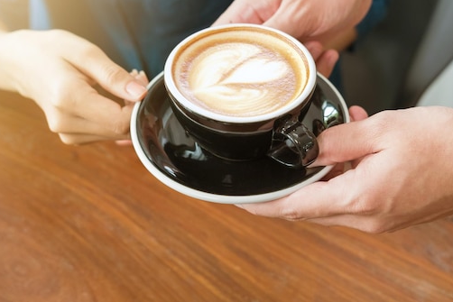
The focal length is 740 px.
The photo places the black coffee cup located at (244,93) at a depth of 512 millimetres.
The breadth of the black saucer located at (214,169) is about 135 millimetres.
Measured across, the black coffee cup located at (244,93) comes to 97 millimetres.
